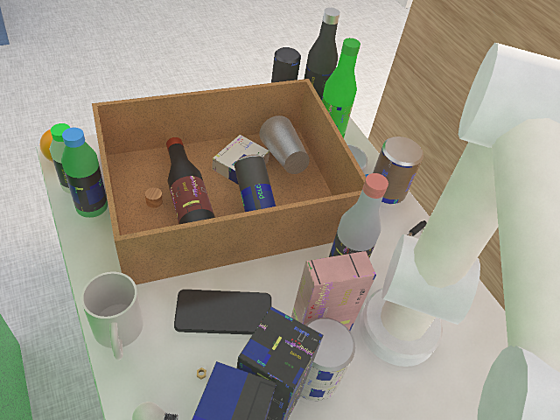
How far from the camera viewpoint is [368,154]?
104.8 cm

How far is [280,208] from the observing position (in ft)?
2.532

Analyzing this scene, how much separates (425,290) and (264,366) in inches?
9.15

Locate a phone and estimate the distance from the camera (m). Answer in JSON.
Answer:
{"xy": [220, 311], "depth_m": 0.775}

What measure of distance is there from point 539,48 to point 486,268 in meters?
0.478

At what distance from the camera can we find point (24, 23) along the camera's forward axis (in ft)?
7.895

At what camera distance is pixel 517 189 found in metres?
0.433

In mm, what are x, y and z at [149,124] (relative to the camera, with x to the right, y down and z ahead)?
(-239, -156, 940)

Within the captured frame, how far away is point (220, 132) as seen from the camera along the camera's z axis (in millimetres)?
1012

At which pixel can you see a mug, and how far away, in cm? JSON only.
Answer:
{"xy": [111, 302], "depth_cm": 76.0}

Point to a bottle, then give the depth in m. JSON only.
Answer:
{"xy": [186, 186], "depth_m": 0.855}

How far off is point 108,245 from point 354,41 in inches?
21.27

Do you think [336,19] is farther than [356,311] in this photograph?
Yes

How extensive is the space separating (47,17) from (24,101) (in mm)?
624

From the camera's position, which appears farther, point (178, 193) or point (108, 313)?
point (178, 193)

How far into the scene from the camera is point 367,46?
2602mm

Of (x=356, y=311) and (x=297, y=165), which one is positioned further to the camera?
(x=297, y=165)

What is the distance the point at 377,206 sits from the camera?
692 mm

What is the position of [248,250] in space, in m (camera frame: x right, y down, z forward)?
(-0.050, 0.066, 0.827)

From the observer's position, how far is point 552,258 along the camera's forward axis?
40.4cm
